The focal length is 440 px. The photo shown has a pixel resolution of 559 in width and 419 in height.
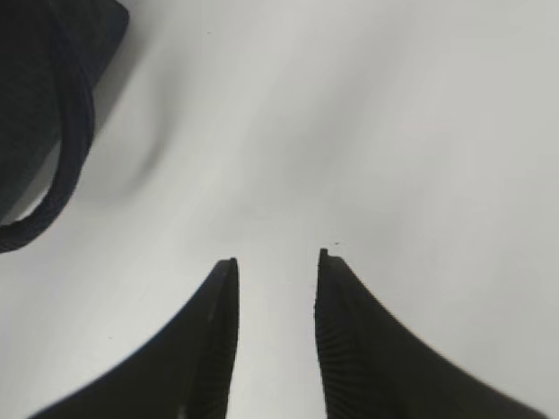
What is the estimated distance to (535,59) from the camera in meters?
0.347

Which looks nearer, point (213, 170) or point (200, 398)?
point (200, 398)

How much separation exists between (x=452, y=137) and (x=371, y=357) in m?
0.296

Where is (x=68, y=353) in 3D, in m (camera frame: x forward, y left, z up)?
(0.300, 0.140, -0.096)

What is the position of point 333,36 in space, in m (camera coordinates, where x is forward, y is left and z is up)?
(0.339, -0.042, 0.134)

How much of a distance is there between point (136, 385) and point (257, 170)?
0.858 feet

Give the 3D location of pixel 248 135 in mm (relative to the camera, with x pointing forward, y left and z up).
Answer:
(325, 23, 55)

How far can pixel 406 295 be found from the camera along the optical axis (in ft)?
1.048

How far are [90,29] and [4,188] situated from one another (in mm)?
111

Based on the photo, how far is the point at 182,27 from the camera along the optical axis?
331 mm

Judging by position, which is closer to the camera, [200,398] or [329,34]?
[200,398]

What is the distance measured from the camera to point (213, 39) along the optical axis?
0.332 m

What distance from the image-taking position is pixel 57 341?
30.0 cm

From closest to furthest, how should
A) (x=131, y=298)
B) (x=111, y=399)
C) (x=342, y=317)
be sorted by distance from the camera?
(x=111, y=399) < (x=342, y=317) < (x=131, y=298)

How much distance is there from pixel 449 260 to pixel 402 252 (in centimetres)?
3.5

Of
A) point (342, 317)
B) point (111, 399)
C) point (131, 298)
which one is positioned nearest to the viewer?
point (111, 399)

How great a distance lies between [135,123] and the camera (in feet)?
1.052

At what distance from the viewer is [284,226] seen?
1.047 feet

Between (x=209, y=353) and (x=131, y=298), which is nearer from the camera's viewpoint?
(x=209, y=353)

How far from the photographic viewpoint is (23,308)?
0.987 feet

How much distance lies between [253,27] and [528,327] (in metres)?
0.300

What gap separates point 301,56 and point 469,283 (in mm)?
210

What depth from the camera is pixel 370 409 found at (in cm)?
6.9
